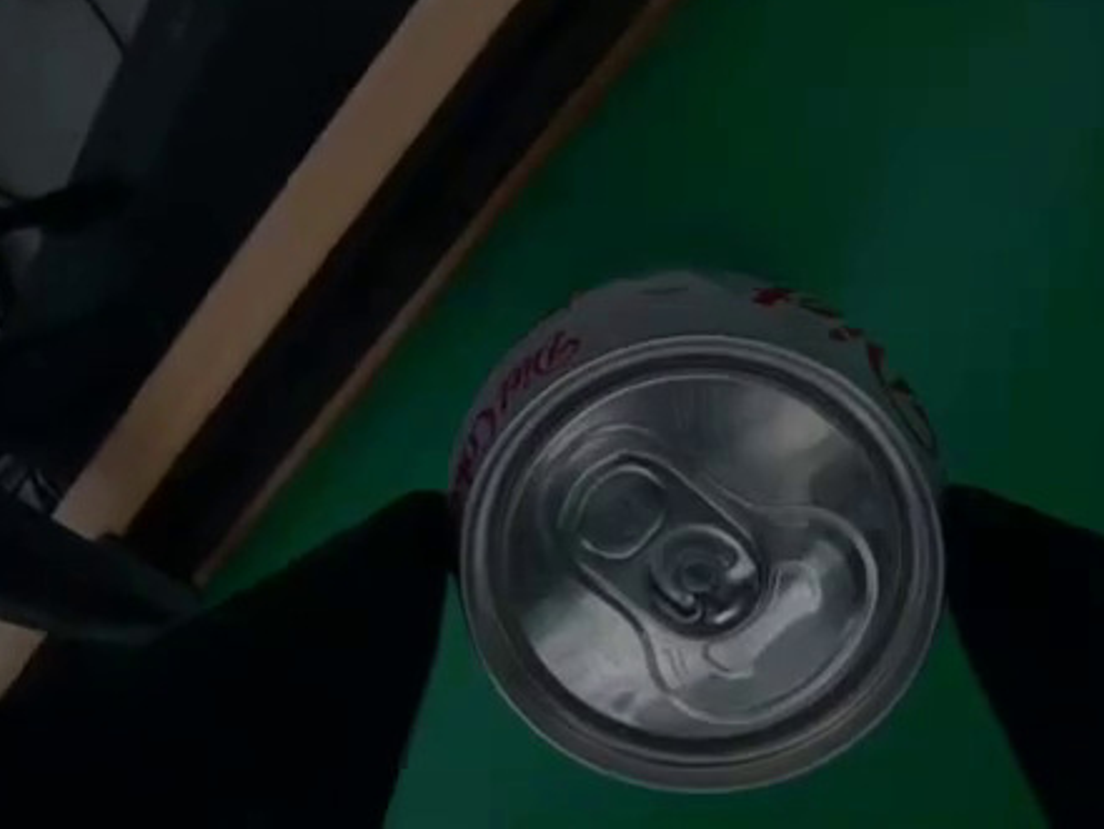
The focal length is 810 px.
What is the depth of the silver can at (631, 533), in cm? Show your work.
Real size ≈ 5.9 cm
Edge pixels: (461, 539), (936, 524)
Apparent size = √((936 − 461)² + (539 − 524)²) = 475 px
Depth = focal length × real size / apparent size = 810 × 5.9 / 475 = 10.1 cm
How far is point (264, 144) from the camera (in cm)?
18.6
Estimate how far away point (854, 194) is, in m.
0.181
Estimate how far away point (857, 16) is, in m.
0.170
